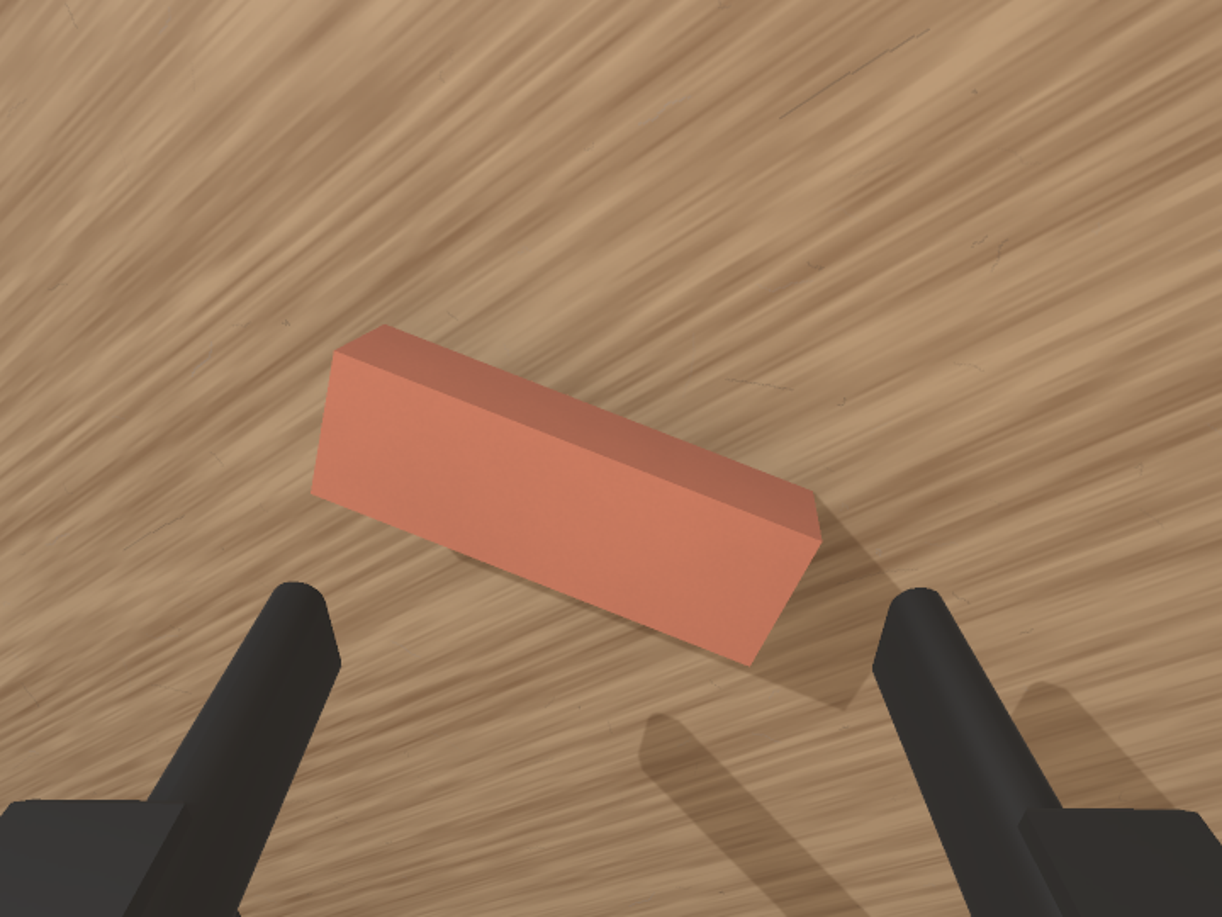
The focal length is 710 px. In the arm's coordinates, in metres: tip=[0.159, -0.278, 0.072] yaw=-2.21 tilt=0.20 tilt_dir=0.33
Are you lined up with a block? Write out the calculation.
Block: pixel (562, 493)
Going straight down, the gripper lands at: (624, 565)
Error right in the picture ≈ -0.011 m
Error up in the picture ≈ 0.013 m
Picture right, in the arm's axes = (cos(yaw), sin(yaw)) = (cos(-2.21), sin(-2.21)) = (-0.597, -0.803)
Picture up, in the arm's axes = (-sin(yaw), cos(yaw)) = (0.803, -0.597)
Move = error right × picture right + error up × picture up = -0.011 × (-0.597, -0.803) + 0.013 × (0.803, -0.597) = (0.017, 0.001) m
Goal = tip + move = (0.159, -0.278) + (0.017, 0.001) = (0.176, -0.277) m
Length of the move = √(0.017² + 0.001²) = 0.017 m
Lined up (within 0.02 m)? 0.017 < 0.02, so yes
